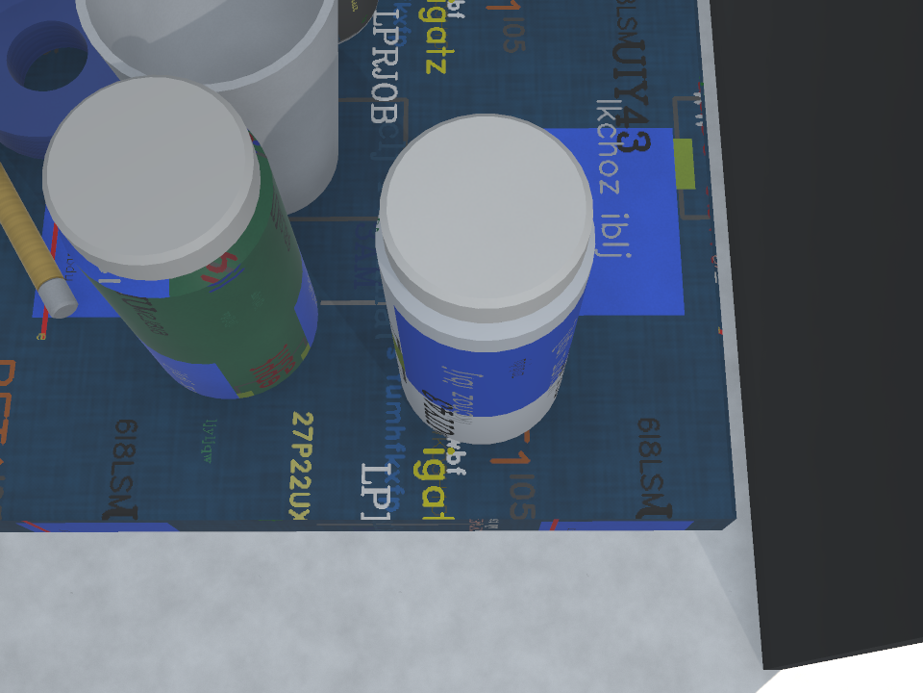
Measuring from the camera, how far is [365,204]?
1.499ft

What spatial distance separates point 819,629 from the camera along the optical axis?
106.9cm

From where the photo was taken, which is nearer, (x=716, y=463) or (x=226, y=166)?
(x=226, y=166)

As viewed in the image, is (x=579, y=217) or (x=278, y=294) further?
(x=278, y=294)

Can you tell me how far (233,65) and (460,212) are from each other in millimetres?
190

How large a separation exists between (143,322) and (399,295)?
89mm

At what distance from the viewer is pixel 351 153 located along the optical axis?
464 mm

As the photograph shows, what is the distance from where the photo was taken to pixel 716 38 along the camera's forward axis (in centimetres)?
150.0

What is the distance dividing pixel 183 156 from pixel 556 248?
0.107 meters

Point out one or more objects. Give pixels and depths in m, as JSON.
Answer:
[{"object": "cup", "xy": [234, 50], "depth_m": 0.442}]

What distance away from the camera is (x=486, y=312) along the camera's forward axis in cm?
29.4

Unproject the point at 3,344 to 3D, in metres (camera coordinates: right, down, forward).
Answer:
(-0.174, -0.001, 0.440)

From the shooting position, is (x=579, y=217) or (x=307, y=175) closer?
(x=579, y=217)

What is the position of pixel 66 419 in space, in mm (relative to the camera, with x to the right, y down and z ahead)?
(-146, 27, 430)

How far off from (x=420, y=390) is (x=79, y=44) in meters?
0.220

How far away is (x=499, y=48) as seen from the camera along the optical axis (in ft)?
1.570

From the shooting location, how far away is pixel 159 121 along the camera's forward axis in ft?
1.055

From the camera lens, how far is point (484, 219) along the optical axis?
0.976 feet
